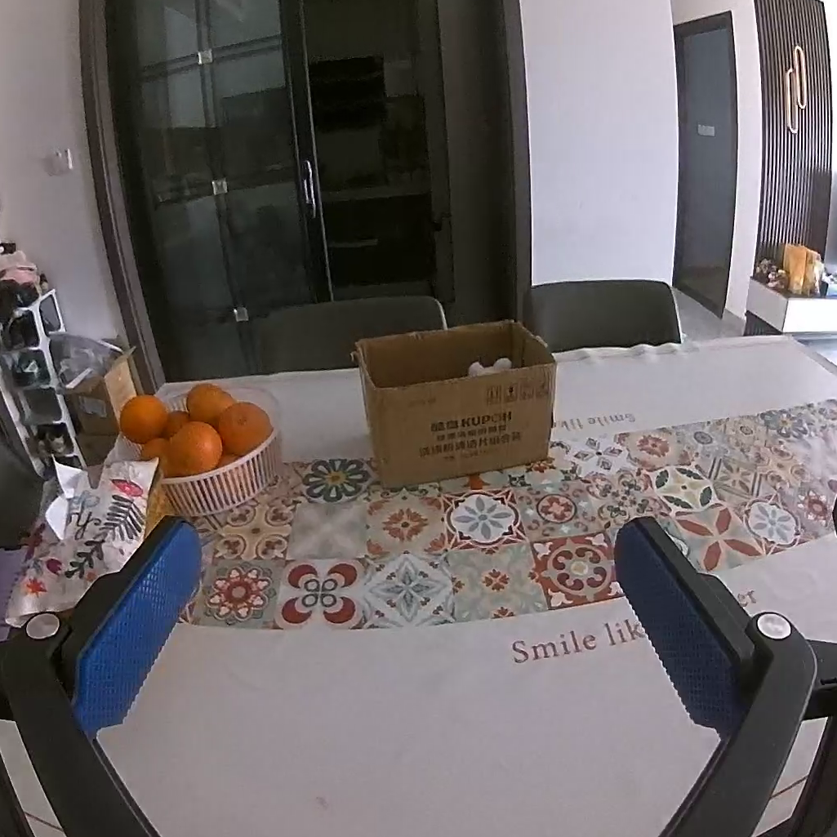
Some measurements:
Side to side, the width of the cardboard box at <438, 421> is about 23.5cm.
